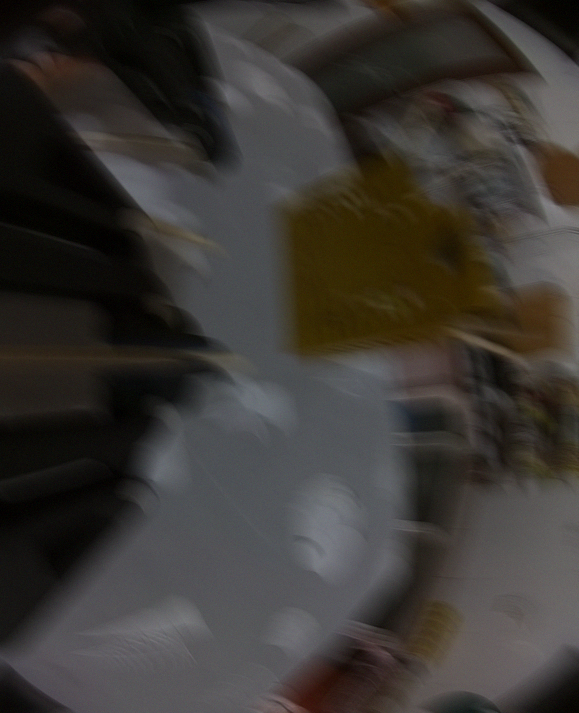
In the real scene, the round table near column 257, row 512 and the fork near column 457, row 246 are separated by 11 inches, point to point.
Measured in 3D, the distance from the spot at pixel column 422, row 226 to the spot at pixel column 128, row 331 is 7 inches.
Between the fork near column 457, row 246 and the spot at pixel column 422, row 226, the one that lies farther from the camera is the fork near column 457, row 246.
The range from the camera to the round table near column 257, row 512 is 7 inches.
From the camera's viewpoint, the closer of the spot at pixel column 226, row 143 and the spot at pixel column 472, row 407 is the spot at pixel column 226, row 143.
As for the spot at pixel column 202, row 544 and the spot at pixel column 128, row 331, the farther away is the spot at pixel column 202, row 544.
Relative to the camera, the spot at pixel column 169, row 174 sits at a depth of 6 inches.
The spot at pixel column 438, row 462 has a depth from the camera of 46 inches.
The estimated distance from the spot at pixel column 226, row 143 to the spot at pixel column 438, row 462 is 58 inches.
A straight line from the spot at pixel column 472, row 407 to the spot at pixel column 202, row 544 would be 55 inches long.
